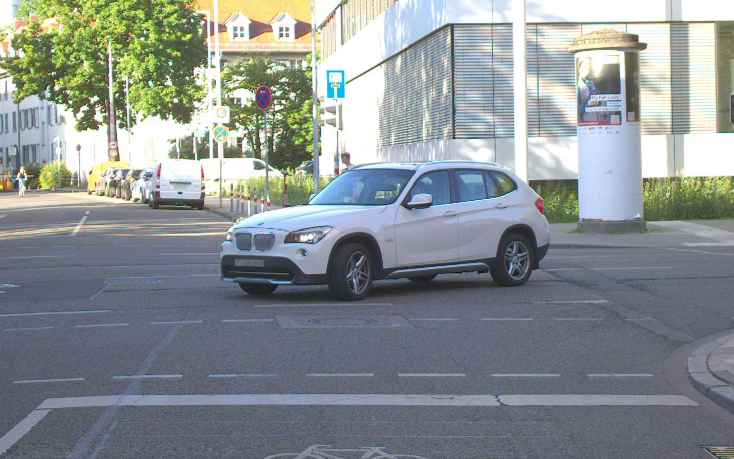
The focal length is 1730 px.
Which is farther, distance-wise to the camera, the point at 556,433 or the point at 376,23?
the point at 376,23

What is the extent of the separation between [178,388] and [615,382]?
3151mm

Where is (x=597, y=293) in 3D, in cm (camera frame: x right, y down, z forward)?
(264, 73, 1976)

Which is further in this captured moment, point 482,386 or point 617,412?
point 482,386

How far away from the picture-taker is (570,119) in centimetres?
4722

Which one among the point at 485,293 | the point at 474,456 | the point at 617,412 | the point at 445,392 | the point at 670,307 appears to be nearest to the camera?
the point at 474,456

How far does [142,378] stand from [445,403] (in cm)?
247

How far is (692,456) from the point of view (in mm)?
9555

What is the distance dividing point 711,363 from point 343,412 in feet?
12.9

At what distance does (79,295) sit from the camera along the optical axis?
2049 centimetres

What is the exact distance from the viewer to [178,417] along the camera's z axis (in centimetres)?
1074

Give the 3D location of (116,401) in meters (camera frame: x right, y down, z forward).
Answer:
(-1.66, 1.13, 11.55)

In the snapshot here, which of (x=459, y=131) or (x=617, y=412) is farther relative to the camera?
(x=459, y=131)

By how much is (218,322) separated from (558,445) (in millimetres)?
7293

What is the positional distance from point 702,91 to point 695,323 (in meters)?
31.7

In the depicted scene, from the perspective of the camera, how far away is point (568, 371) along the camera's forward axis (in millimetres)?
13180

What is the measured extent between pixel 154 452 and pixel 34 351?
19.1 ft

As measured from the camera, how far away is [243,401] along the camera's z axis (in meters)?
11.4

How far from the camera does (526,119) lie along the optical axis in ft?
155

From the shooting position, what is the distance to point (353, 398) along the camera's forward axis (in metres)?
11.6

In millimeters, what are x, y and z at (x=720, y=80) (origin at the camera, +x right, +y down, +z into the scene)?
(9748, -4085, 47528)

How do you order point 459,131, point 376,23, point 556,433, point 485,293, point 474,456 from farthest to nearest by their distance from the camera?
1. point 376,23
2. point 459,131
3. point 485,293
4. point 556,433
5. point 474,456

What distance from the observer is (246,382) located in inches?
488
